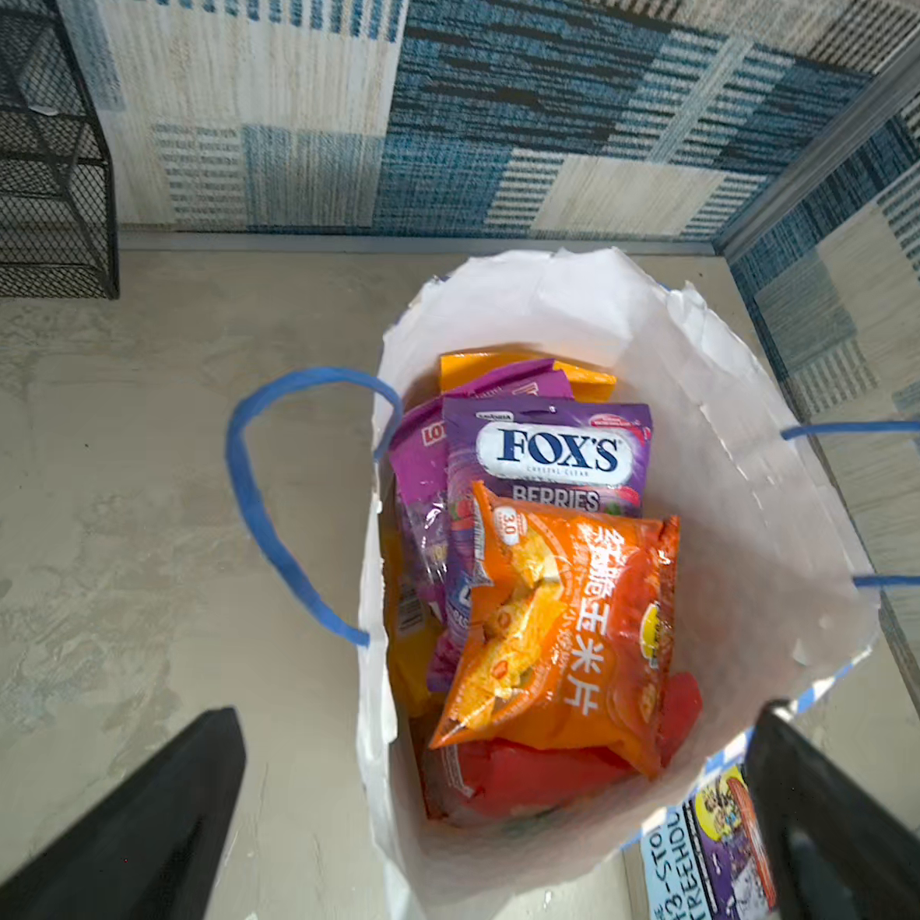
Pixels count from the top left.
**From the camera's view, can you rule out the orange chip packet seen at (563, 666) being to the right of the magenta packet seen at (419, 446)?**
no

**If a text caption were centered exactly between the magenta packet seen at (419, 446) and the orange chip packet seen at (563, 666), on which side of the caption would the orange chip packet seen at (563, 666) be: left or right?**
right

